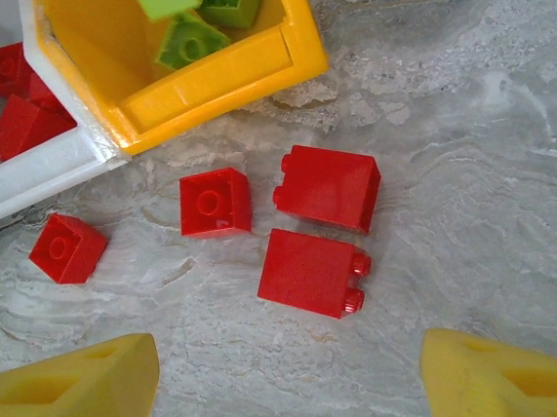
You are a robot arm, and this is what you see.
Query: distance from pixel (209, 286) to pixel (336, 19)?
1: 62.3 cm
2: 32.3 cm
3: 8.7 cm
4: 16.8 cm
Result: 4
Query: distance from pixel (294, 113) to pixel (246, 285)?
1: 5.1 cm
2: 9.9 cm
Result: 2
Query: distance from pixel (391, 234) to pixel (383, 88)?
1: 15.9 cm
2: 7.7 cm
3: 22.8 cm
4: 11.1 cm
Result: 2
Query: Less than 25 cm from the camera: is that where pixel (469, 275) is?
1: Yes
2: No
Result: 1
